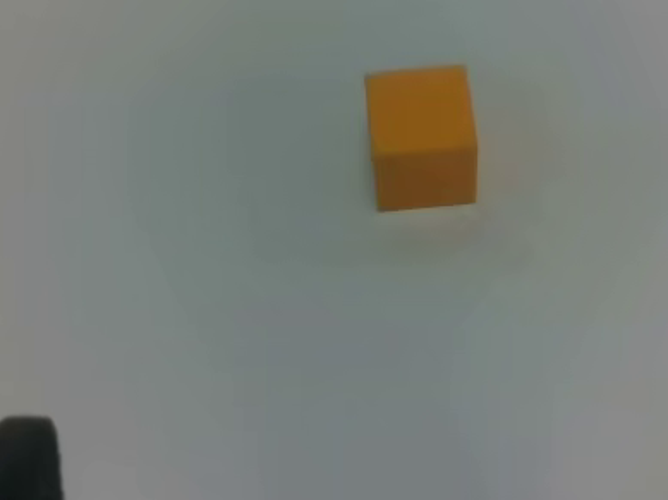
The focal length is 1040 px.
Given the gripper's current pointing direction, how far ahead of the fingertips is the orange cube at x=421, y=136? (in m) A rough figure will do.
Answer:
Looks like 0.26 meters.
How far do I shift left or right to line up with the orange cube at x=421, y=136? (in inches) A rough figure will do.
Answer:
1 inch right, more or less.
